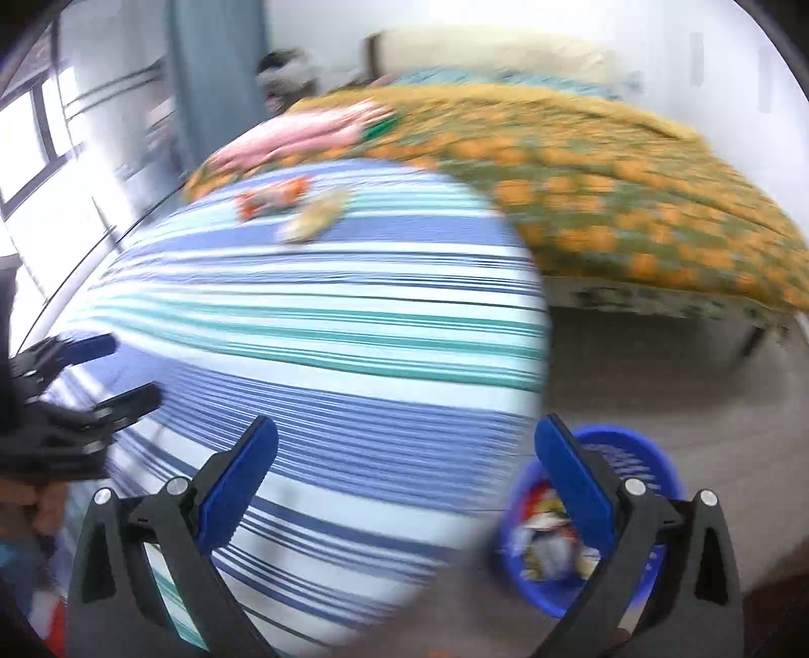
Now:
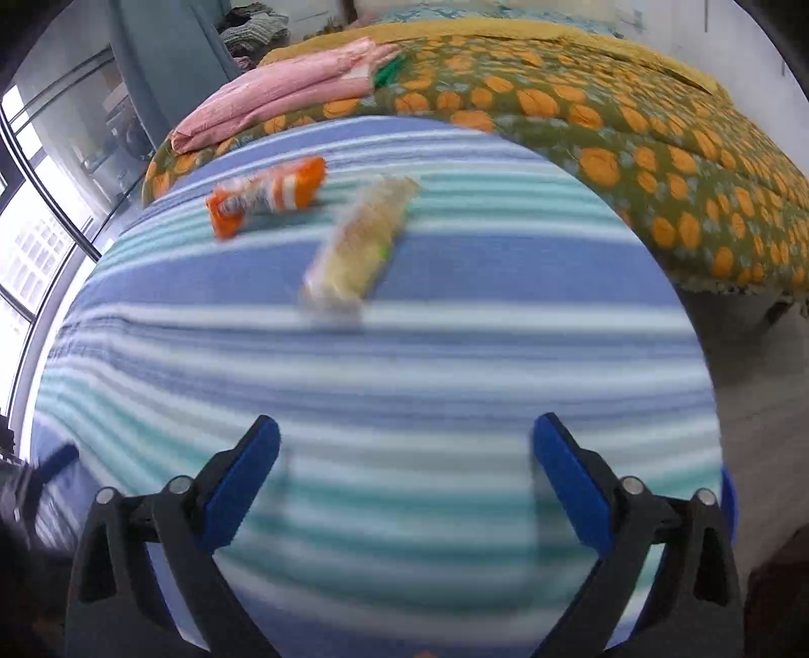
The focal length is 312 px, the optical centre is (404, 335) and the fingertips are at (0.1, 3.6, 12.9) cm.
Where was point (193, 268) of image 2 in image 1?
[220, 235]
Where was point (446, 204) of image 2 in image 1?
[371, 205]
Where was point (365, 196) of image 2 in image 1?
[322, 195]
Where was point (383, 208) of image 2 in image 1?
[330, 201]
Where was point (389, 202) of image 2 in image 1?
[334, 198]
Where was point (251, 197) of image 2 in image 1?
[262, 198]
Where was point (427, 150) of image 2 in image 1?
[370, 180]
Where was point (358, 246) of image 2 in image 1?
[310, 216]
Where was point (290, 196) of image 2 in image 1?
[283, 199]
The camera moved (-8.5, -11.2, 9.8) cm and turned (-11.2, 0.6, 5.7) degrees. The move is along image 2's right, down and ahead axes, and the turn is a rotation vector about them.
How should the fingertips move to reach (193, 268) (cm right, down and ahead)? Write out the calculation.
Match in image 1: (220, 235)
Lens distortion: too large to triangulate
Depth ≈ 20.0 cm
Right of the camera ≈ -16.5 cm
Down from the camera ≈ -5.2 cm
Offset = (right, down, depth) - fingertips = (-16.5, -5.2, 20.0) - (0.1, 3.6, 12.9) = (-16.6, -8.8, 7.1) cm
Is that point where the fingertips would close? no
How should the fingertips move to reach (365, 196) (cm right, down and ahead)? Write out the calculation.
Match in image 1: (322, 195)
Lens distortion: too large to triangulate
Depth ≈ 16.2 cm
Right of the camera ≈ -2.2 cm
Down from the camera ≈ -7.8 cm
Offset = (right, down, depth) - fingertips = (-2.2, -7.8, 16.2) - (0.1, 3.6, 12.9) = (-2.3, -11.4, 3.3) cm
Is that point where the fingertips would close? no
